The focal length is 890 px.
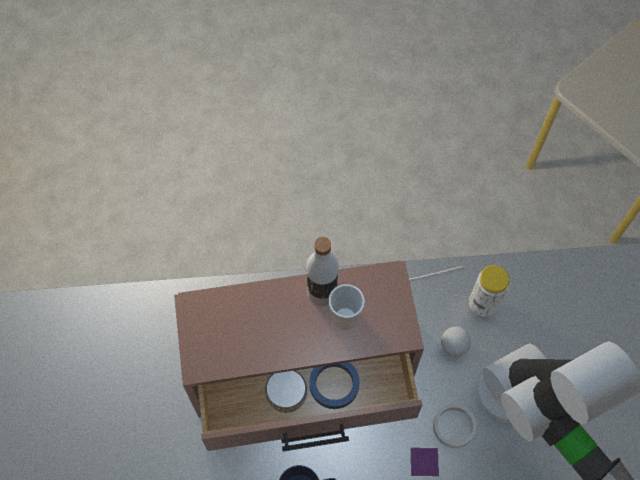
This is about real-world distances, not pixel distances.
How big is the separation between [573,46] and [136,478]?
2313 millimetres

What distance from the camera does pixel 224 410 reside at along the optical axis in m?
1.818

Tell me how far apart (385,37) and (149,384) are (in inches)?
72.68

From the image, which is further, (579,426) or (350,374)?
(350,374)

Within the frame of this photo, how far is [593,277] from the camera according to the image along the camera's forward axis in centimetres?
209.5

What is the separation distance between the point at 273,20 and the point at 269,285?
1819 mm

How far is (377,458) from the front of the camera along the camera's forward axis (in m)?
1.914

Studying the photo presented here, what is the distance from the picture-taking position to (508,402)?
5.489ft

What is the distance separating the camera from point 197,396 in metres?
1.822

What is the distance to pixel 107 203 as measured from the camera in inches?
119.68

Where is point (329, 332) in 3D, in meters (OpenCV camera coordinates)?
(0.019, 0.183, 1.767)

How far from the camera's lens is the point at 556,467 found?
190.7cm

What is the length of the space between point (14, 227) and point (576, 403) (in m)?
2.120

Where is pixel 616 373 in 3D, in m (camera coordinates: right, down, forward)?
(0.492, 0.222, 1.479)

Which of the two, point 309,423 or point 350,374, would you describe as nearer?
point 309,423

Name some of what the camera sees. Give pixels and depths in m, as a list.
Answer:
- cup (346, 305): 1.773 m
- jar (489, 290): 1.917 m

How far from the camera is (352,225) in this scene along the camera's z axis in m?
3.007

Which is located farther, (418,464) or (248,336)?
(418,464)
